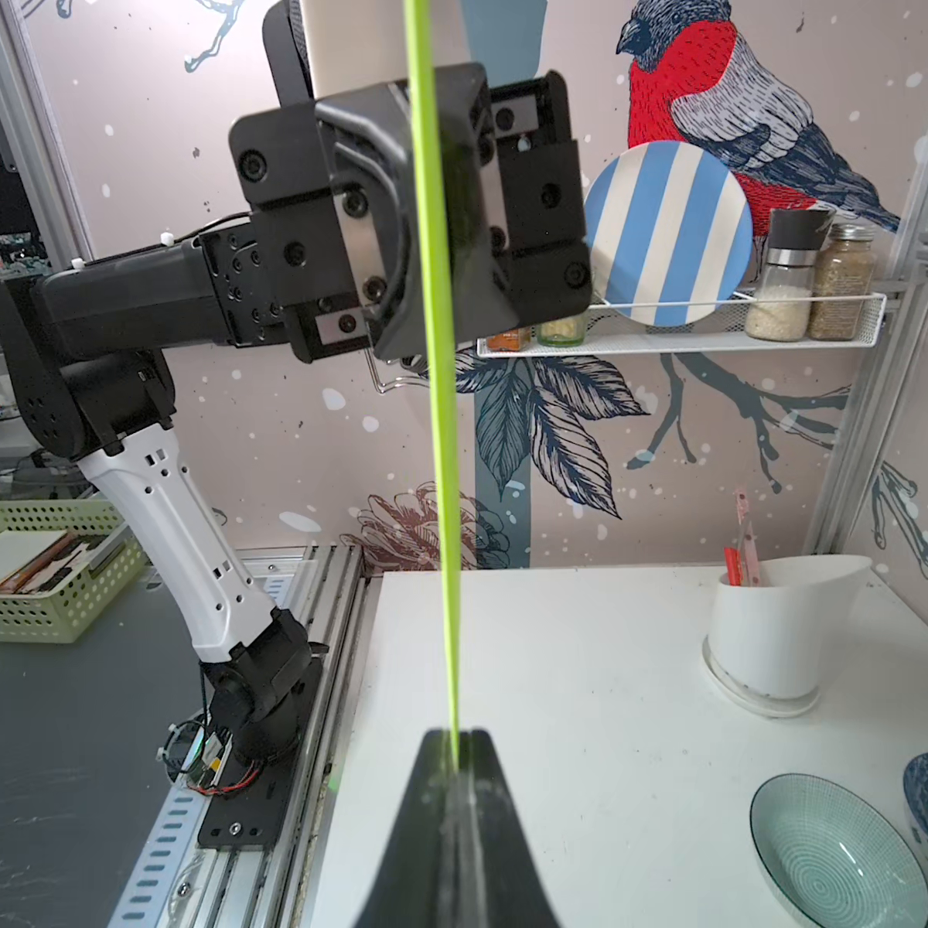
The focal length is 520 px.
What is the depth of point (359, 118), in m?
0.120
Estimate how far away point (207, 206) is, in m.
0.629
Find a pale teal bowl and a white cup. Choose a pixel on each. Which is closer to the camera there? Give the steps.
Pale teal bowl: at (839, 861), depth ≈ 41.3 cm
White cup: at (777, 623), depth ≈ 50.2 cm
Comparison: 41.3 < 50.2
Closer to the camera: pale teal bowl
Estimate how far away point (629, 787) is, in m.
0.494
